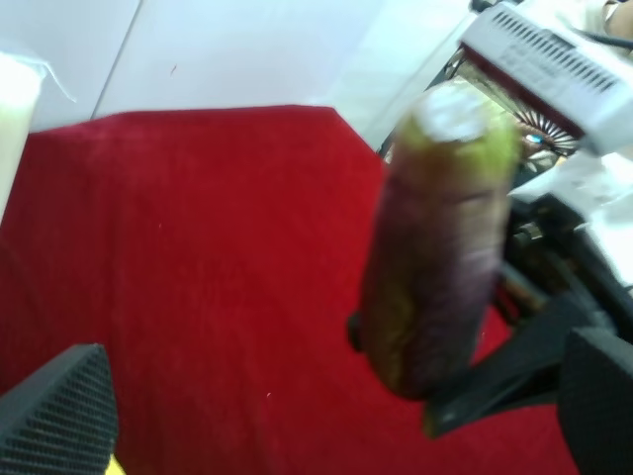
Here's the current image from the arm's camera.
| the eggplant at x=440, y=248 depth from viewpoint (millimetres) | 156 |
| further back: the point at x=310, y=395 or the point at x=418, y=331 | point at x=310, y=395 |
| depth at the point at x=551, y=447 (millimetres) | 650 |
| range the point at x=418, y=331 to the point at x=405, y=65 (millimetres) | 921 |
